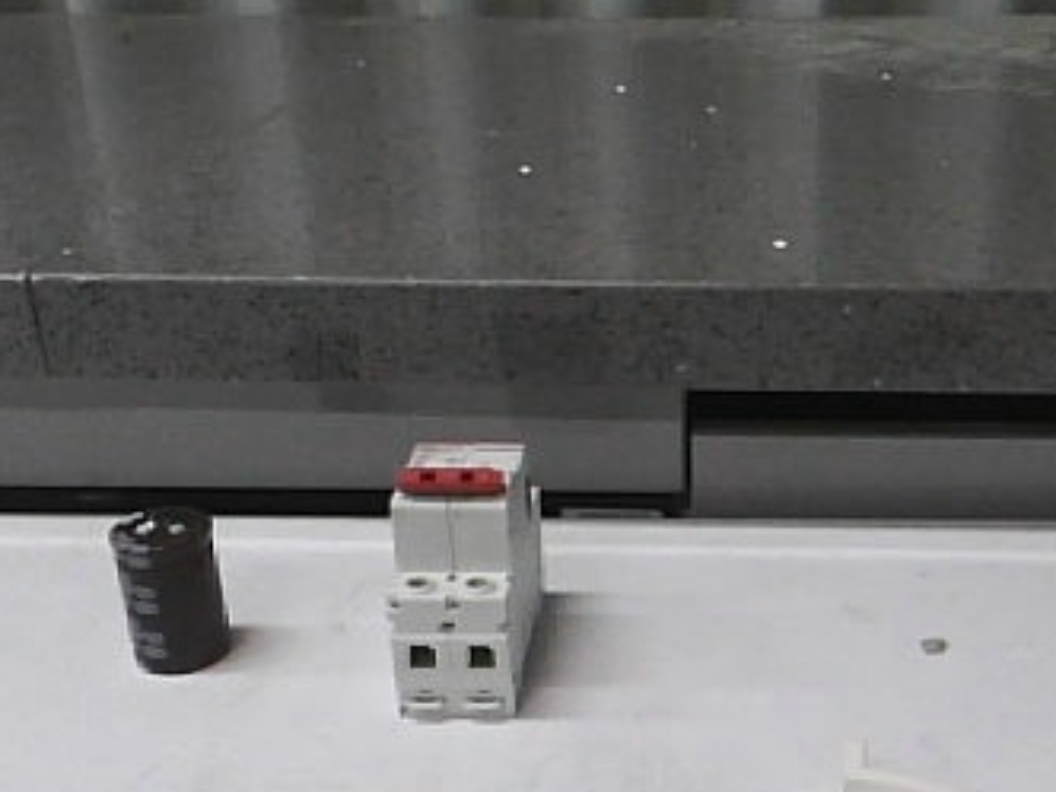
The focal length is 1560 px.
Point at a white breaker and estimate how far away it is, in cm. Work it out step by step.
Pixel: (465, 602)
Edges: (465, 443), (465, 717)
Size in pixels = 717 - 443 = 274 px
Real size ~ 8.4 cm
Depth = focal length * real size / size in pixels = 1560 * 8.4 / 274 = 47.8 cm
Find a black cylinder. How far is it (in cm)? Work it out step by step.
Pixel: (166, 590)
Edges: (156, 511), (184, 674)
Size in pixels = sqrt((184 - 156)**2 + (674 - 511)**2) = 165 px
Real size ~ 5.3 cm
Depth = focal length * real size / size in pixels = 1560 * 5.3 / 165 = 50.1 cm
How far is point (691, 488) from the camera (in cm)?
60.0
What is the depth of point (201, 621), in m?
0.497
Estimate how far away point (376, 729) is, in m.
0.471
